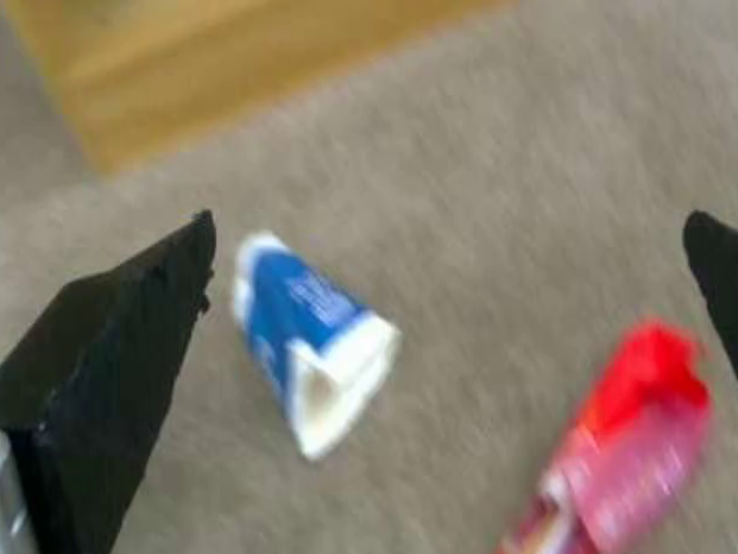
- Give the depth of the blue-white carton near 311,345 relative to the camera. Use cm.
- Approximately 40.9 centimetres.
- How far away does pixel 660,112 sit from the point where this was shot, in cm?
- It's roughly 49.7 centimetres from the lens.
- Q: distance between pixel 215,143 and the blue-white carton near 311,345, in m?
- Close to 0.277 metres.
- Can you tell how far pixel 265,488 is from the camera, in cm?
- 42.1 centimetres.
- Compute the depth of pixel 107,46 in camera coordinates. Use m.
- It's 0.562 metres away.
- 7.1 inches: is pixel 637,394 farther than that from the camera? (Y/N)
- Y
